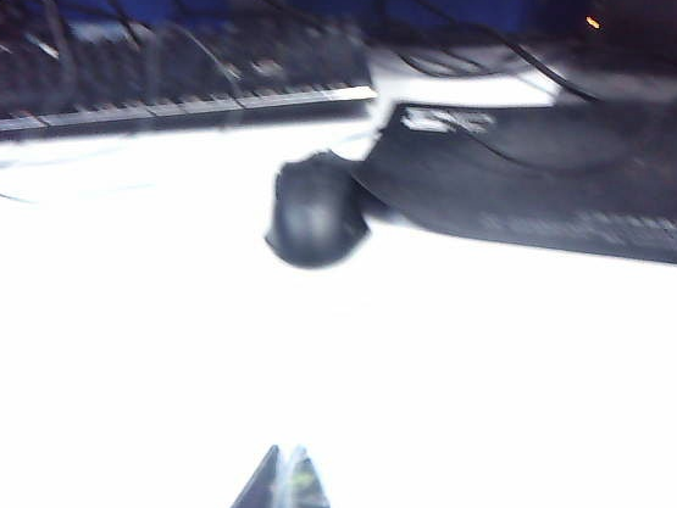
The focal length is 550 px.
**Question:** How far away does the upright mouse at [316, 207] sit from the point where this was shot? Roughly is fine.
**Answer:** Roughly 34 centimeters.

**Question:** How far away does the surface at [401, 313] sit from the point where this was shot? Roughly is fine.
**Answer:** Roughly 30 centimeters.

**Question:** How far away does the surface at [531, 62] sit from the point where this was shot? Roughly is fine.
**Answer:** Roughly 58 centimeters.

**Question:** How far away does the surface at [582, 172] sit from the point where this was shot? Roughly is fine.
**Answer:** Roughly 40 centimeters.

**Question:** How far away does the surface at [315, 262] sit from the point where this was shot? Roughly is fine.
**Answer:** Roughly 33 centimeters.

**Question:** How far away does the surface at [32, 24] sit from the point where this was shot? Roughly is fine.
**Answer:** Roughly 58 centimeters.

